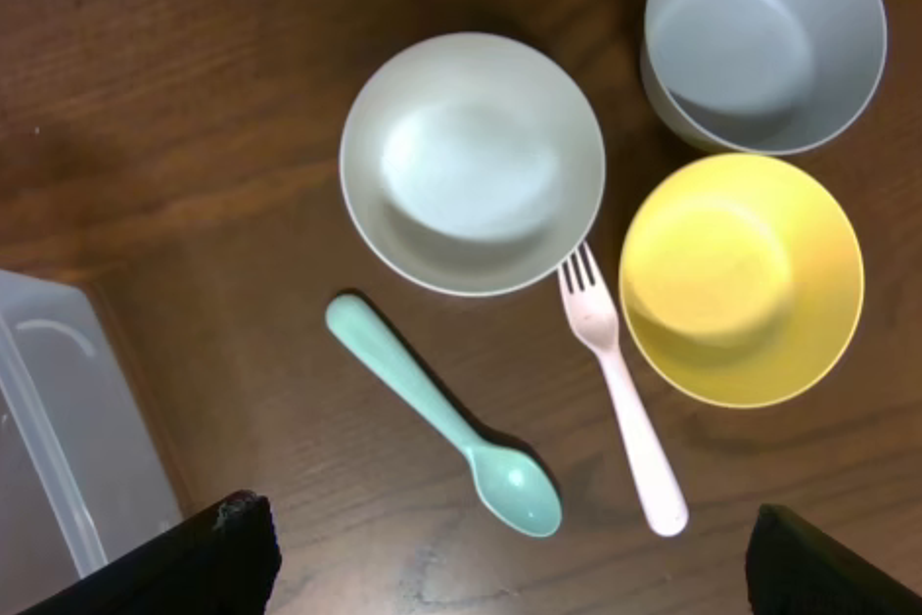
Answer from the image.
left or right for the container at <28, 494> Left
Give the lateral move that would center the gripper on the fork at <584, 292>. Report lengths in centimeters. Right by 4.0 cm
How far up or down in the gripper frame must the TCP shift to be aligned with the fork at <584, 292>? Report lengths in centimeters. Down by 5.4 cm
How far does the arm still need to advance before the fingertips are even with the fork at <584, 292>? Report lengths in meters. 0.235 m
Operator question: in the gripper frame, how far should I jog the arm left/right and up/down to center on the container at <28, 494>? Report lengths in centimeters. Left by 23.7 cm, then down by 13.8 cm
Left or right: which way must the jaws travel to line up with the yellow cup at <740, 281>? Right
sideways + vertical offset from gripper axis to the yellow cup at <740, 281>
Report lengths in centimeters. Right by 12.5 cm, then down by 5.1 cm
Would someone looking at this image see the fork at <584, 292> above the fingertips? Yes
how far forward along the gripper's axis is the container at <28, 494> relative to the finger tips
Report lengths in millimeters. 174 mm
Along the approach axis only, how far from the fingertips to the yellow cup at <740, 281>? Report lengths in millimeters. 246 mm
